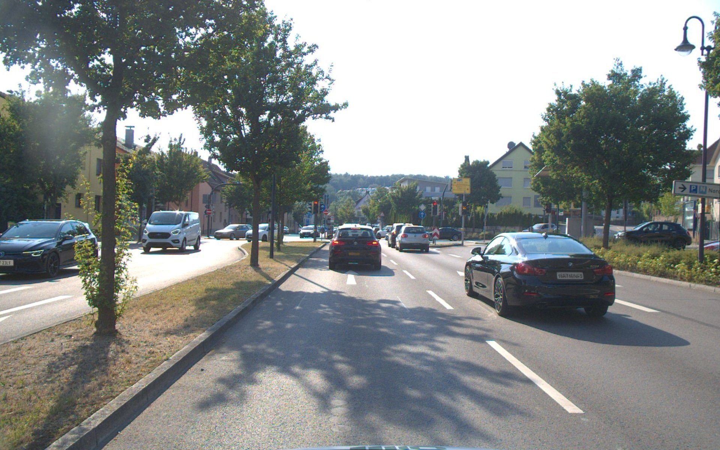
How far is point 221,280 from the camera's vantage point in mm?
14209

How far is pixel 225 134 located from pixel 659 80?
19888 millimetres

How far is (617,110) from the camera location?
23.8 meters

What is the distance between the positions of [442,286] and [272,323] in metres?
6.58

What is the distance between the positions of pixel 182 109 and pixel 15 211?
32946mm

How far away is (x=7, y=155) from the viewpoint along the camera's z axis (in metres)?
29.1

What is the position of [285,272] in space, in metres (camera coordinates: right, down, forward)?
(-2.23, 1.37, 16.87)

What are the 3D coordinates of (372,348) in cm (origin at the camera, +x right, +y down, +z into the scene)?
(8, 151, 754)

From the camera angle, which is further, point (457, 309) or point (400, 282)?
point (400, 282)

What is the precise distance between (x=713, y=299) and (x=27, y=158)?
93.9 ft

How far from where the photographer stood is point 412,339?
8.09 metres

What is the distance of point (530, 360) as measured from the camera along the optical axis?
6.85 meters

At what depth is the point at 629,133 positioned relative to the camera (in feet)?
81.7

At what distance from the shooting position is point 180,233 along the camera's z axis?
2996 centimetres

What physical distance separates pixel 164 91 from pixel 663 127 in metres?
21.7

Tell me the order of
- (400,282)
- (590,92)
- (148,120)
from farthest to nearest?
1. (590,92)
2. (400,282)
3. (148,120)

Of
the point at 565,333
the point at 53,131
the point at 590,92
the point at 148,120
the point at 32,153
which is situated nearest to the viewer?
the point at 148,120

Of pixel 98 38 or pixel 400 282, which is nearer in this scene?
pixel 98 38

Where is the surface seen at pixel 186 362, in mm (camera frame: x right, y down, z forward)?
(-1835, 1373, 6188)

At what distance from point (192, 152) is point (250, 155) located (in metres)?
40.6

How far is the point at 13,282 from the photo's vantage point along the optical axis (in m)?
14.9

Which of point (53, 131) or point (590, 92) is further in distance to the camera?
point (53, 131)

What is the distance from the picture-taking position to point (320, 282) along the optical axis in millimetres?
15540
